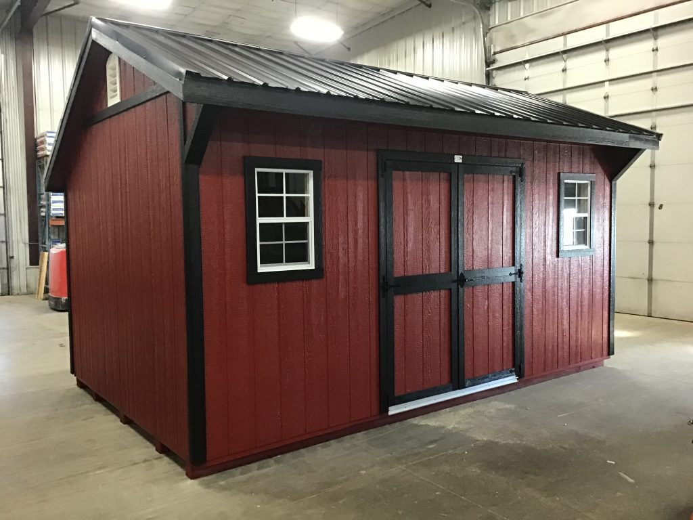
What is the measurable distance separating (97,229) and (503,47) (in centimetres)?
930

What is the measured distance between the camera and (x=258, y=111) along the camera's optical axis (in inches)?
163

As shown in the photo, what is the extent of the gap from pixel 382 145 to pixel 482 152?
1.26 metres

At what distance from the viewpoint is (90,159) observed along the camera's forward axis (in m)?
5.66

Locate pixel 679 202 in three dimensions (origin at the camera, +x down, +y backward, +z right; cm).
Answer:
(-93, -973, 539)

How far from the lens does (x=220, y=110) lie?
13.0 feet

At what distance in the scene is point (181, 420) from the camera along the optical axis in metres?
4.22

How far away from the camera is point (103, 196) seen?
17.7 ft

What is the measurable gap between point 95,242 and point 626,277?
346 inches

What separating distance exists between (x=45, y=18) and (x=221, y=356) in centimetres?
1302

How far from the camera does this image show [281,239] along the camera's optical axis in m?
4.53

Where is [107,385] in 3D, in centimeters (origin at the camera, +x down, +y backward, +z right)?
(118, -563, -224)

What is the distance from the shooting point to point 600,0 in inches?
403

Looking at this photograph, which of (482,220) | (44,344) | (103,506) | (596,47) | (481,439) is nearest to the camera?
(103,506)

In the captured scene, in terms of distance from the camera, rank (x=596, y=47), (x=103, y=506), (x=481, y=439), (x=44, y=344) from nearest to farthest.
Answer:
(x=103, y=506)
(x=481, y=439)
(x=44, y=344)
(x=596, y=47)

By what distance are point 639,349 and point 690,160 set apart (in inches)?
141

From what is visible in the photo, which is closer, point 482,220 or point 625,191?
point 482,220

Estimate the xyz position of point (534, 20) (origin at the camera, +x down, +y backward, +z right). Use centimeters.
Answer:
(-450, -1130, 354)

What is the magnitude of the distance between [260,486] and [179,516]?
57cm

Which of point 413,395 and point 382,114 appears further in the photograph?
point 413,395

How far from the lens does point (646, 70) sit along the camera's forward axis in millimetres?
9844

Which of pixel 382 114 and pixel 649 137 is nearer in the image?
pixel 382 114

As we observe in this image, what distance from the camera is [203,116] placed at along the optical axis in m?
3.75
